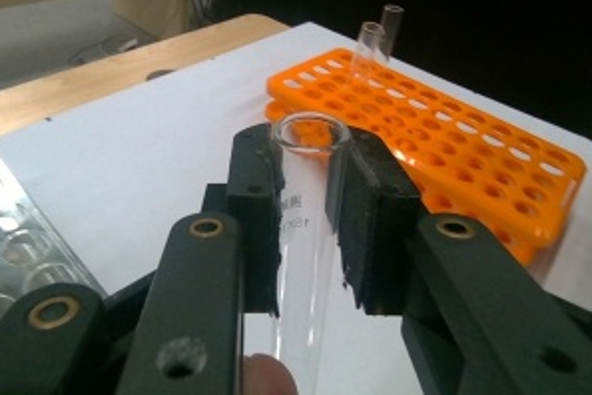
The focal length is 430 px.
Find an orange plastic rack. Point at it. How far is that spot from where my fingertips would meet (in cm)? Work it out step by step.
Where the fingertips would meet: pixel (297, 163), depth ≈ 11.2 cm
Orange plastic rack: pixel (493, 174), depth ≈ 31.2 cm
Ahead = object depth - fingertip depth = 31.2 - 11.2 = 20.0 cm
Right of the fingertips ≈ 16.0 cm
Down from the fingertips ≈ 1.2 cm
Total distance = √(ahead² + right² + down²) = √(20.0² + 16.0² + 1.2²) = 25.6 cm
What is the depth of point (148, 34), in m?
2.085
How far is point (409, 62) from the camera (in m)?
1.190
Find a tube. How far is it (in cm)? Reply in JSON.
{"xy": [309, 136], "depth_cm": 9.9}
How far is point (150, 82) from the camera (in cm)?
44.8
